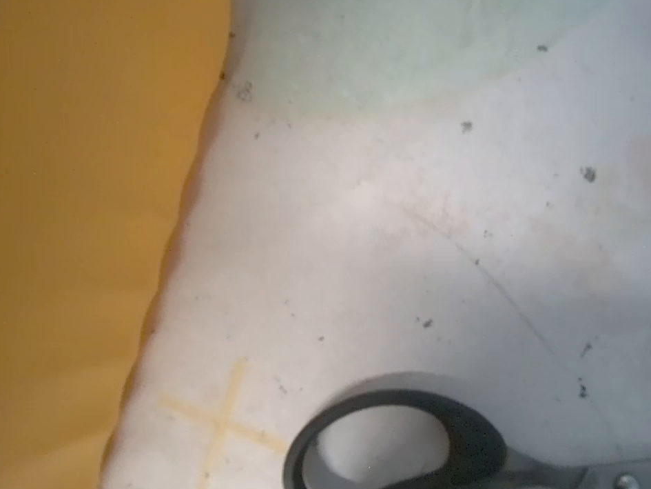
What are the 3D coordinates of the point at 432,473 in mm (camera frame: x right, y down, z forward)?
(25, 51, 103)

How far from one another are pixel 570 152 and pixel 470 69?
3.0 centimetres

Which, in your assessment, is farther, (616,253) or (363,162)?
(363,162)

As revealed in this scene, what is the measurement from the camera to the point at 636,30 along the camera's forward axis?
0.104 metres

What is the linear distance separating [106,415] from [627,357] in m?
0.122

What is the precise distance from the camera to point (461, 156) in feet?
0.367

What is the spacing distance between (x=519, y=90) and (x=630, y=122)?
0.090ft

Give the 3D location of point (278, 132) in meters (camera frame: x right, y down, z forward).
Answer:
(-0.010, -0.025, 0.126)

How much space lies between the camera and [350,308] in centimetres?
11.5

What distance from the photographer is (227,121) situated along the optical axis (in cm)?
12.9

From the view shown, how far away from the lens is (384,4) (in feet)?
0.400

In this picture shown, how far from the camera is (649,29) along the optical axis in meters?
0.103

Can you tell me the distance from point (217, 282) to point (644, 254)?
10.4cm

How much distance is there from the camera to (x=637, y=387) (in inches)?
3.65

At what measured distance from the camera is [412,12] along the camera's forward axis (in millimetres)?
120

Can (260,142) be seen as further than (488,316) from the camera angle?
Yes

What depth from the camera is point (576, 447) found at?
0.095 m

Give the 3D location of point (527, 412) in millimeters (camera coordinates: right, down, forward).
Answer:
(48, 37, 99)

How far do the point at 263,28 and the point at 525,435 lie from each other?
0.370 ft
